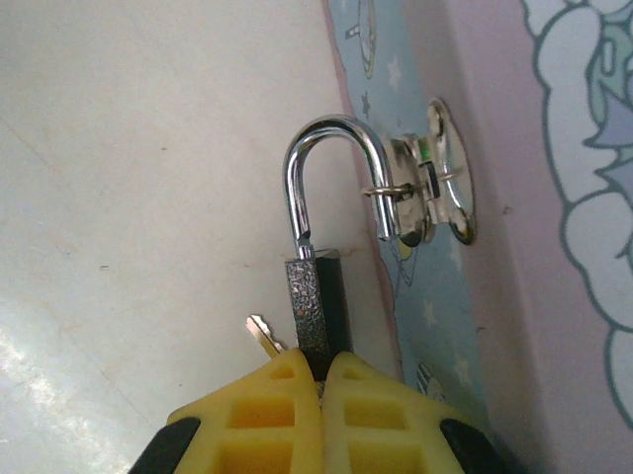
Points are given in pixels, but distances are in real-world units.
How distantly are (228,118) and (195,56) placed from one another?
0.02 meters

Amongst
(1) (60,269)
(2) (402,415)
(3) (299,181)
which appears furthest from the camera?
(1) (60,269)

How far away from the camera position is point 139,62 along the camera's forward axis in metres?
0.12

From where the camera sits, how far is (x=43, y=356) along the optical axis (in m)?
0.11

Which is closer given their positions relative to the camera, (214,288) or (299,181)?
(299,181)

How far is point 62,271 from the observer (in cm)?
11.3

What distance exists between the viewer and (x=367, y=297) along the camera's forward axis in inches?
4.77

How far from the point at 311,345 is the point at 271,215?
0.04m

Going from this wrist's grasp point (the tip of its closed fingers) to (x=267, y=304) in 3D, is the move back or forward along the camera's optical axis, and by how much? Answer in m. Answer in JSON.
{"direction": "forward", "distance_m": 0.024}

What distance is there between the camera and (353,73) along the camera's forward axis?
4.18 inches

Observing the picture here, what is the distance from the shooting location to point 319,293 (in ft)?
0.29

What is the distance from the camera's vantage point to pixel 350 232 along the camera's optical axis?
0.12 metres

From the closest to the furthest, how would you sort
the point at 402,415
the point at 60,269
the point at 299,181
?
the point at 402,415 < the point at 299,181 < the point at 60,269

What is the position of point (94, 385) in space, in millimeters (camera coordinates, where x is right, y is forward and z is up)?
(-64, 112, -43)

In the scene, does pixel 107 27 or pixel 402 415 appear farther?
pixel 107 27

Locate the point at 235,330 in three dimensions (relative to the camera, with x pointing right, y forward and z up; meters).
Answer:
(-0.024, 0.117, -0.028)

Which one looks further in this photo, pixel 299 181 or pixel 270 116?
pixel 270 116

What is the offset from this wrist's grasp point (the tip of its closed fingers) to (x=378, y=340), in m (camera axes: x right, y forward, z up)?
(0.018, 0.027, 0.002)

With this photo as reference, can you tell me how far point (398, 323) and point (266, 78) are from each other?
0.279 ft

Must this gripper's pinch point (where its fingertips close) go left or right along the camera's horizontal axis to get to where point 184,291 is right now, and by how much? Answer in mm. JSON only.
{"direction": "left", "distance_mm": 40}

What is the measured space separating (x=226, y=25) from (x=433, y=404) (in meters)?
0.12

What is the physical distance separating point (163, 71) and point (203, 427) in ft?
0.34

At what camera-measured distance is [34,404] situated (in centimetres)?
11.0

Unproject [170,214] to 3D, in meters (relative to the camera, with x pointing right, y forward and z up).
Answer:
(-0.043, 0.117, 0.007)

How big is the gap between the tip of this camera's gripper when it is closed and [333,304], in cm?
1.8

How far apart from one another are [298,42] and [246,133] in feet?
0.11

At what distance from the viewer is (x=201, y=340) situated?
0.379ft
